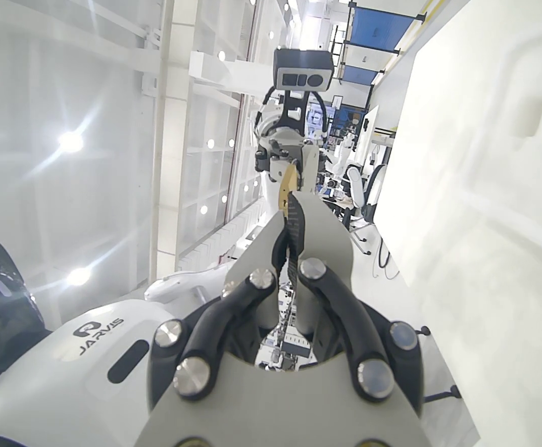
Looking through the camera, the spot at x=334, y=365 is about 6.4 centimetres away.
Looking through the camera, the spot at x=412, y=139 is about 62.4 centimetres away.
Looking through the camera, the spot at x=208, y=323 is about 7.1 centimetres away.
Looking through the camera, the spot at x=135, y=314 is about 40.6 centimetres away.
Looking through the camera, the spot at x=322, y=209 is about 10.1 centimetres away.
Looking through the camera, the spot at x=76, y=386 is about 29.5 centimetres away.
